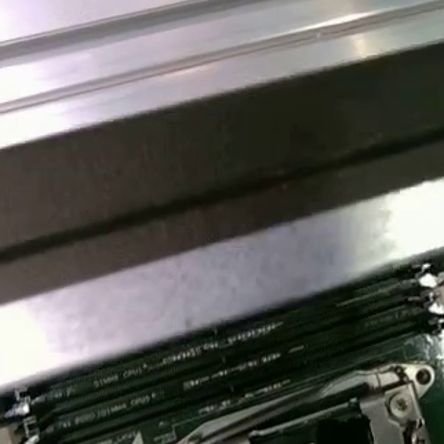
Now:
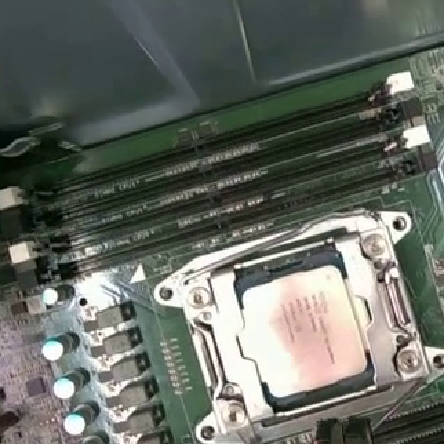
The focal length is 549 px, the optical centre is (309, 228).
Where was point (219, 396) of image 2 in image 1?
out of view
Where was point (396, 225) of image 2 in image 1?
[420, 378]
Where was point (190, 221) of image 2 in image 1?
[198, 381]
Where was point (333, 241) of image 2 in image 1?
[357, 402]
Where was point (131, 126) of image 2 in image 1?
hidden
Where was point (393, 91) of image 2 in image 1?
hidden
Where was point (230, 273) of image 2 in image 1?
[245, 443]
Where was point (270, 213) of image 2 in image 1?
[289, 373]
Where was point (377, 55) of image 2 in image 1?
hidden
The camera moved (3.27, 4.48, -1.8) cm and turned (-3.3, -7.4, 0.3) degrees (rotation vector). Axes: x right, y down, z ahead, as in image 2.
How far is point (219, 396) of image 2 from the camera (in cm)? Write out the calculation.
Same point in image 1: out of view, so can't triangulate
Depth by eye: about 21.0 cm
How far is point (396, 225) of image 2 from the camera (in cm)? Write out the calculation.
Same point in image 1: (420, 378)
Lens distortion: small
With the camera's turn undone = (420, 378) rotated by (3.3, 7.4, -0.3) degrees = (495, 348)
Disparity in y = 348 - 225 = 123 px
Pixels from centre = 348 - 228 = 120 px
Depth = (focal length * move down - pixels from centre * move ahead) / disparity = (549 * 4.48 - 120 * (-1.8)) / 123 = (2459.52 - (-216)) / 123 = 2675.52 / 123 = 21.8 cm
